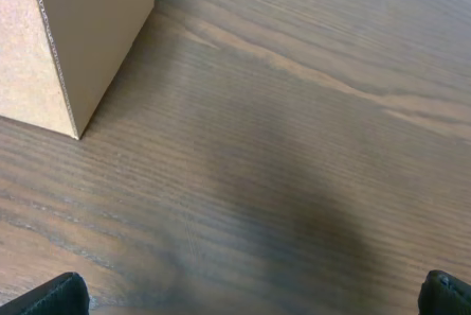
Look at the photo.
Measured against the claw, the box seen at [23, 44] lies left.
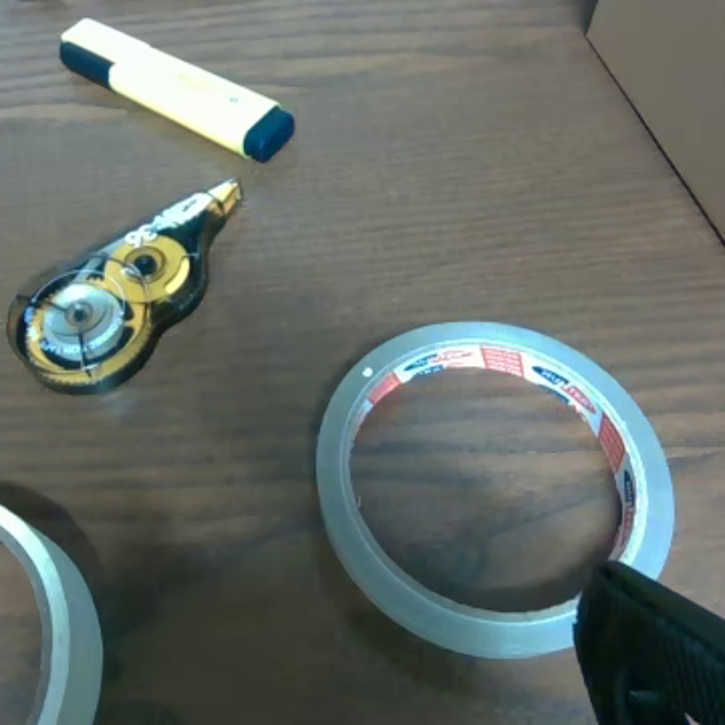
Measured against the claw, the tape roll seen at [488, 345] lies right.
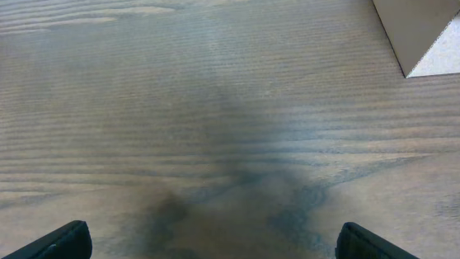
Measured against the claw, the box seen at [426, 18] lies right.
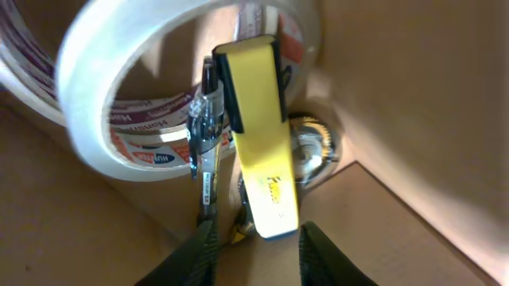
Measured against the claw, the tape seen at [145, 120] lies left.
